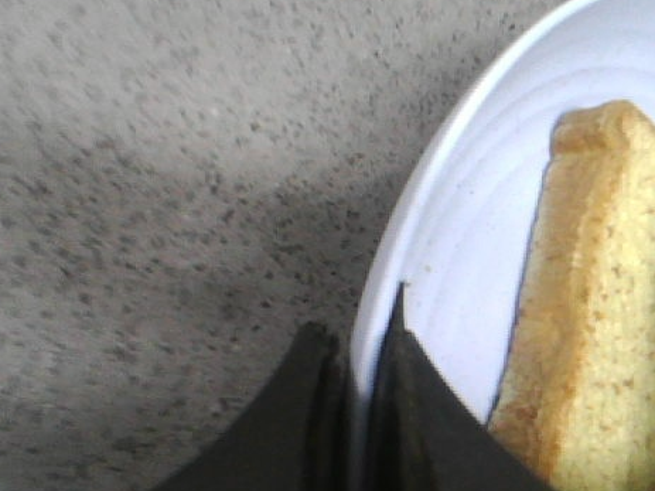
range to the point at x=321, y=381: 10 cm.
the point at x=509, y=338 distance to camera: 17 cm.
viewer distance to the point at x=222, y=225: 19 cm.
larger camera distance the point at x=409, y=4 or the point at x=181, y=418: The point at x=409, y=4.
